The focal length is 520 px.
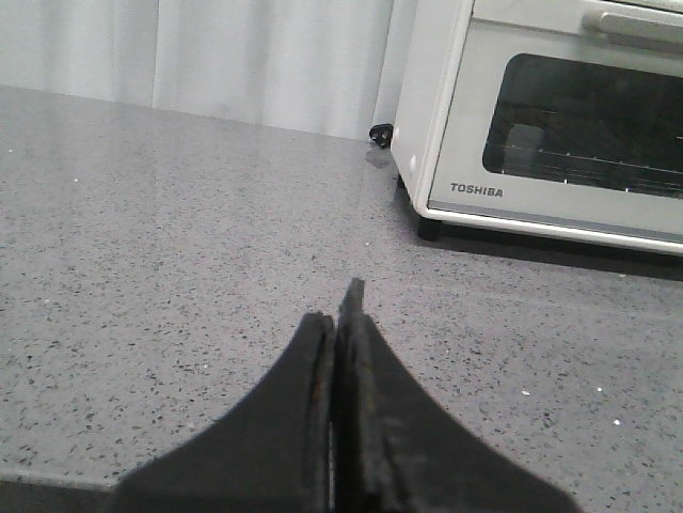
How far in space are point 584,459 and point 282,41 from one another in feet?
2.064

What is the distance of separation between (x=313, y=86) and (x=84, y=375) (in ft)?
1.895

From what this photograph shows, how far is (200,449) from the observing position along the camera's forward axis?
6.4cm

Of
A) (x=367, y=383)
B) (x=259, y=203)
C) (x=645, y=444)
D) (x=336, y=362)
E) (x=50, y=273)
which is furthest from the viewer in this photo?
(x=259, y=203)

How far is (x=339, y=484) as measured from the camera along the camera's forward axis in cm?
8.9

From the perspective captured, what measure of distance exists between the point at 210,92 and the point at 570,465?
0.654 m

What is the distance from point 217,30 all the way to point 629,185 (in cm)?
54.3

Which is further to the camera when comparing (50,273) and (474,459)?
(50,273)

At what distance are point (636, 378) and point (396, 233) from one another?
20.5cm

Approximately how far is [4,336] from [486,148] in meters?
0.321

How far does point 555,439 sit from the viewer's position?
0.236 meters

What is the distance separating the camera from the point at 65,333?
0.833 ft

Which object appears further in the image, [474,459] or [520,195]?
[520,195]

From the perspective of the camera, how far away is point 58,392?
0.716ft

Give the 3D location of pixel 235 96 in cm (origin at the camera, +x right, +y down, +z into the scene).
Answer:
(-15.1, -19.1, 73.9)

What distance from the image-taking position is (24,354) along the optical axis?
236 millimetres

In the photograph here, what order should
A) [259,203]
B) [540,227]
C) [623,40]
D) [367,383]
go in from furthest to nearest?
[259,203]
[540,227]
[623,40]
[367,383]

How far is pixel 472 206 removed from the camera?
0.405 meters

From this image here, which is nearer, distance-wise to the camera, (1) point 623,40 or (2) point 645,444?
(2) point 645,444

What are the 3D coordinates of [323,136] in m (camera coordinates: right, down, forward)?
(-0.027, -0.139, 0.756)

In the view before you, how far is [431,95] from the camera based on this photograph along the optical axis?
15.78 inches

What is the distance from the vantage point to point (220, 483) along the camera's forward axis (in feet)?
0.186

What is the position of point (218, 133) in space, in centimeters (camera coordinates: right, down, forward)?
(-16.0, -12.8, 67.5)
